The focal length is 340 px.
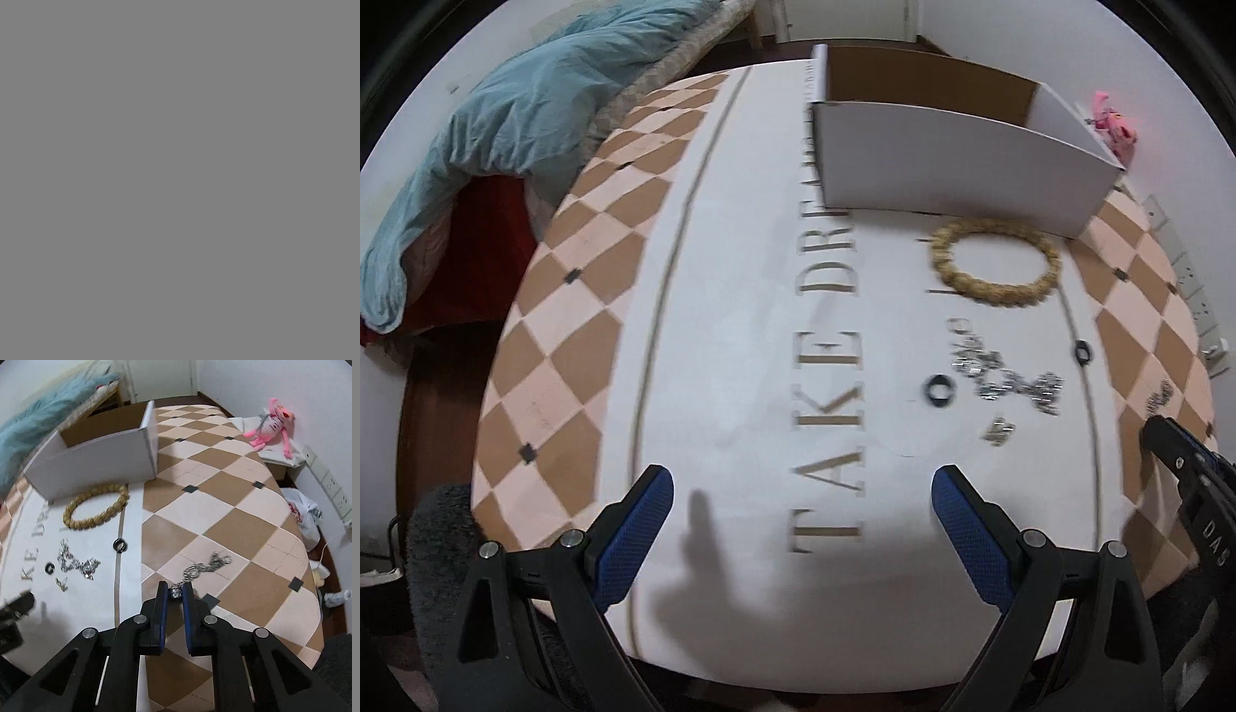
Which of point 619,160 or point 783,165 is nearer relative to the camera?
point 783,165

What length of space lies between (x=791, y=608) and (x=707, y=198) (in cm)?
23.2

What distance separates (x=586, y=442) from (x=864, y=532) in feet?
0.455

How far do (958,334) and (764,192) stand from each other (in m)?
0.144

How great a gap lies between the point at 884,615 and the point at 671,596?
0.300 feet

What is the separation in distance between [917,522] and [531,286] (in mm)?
290

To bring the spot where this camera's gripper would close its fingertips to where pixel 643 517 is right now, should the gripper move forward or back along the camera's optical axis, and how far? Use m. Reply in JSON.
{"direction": "back", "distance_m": 0.045}

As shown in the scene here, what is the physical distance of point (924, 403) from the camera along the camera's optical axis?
136 millimetres

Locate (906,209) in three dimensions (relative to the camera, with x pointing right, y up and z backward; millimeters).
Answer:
(62, 94, -172)

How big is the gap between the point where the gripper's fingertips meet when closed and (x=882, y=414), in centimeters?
3.9

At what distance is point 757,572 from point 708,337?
10.8cm

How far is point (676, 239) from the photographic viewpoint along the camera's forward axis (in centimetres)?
18.2

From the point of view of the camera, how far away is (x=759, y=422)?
140mm

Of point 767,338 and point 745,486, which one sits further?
point 767,338

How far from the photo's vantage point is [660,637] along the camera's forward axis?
10.8 cm

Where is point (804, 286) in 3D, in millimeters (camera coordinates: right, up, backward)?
(2, 42, -161)

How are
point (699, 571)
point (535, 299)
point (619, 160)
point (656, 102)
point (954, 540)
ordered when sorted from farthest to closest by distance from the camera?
point (656, 102) → point (619, 160) → point (535, 299) → point (699, 571) → point (954, 540)

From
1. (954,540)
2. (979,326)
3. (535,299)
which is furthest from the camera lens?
(535,299)

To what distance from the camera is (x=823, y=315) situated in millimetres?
154

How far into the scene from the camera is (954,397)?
135mm

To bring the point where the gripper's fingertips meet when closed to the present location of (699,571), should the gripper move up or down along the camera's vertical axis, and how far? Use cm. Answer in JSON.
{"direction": "down", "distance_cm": 4.9}

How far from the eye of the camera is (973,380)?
137 millimetres

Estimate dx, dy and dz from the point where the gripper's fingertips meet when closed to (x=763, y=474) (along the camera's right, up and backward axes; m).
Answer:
(-0.015, -0.007, -0.002)

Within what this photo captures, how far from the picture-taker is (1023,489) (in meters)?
0.117

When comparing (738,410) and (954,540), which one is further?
(738,410)

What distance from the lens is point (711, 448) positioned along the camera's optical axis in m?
0.138

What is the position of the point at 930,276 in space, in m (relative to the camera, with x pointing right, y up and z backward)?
(0.066, 0.048, -0.157)
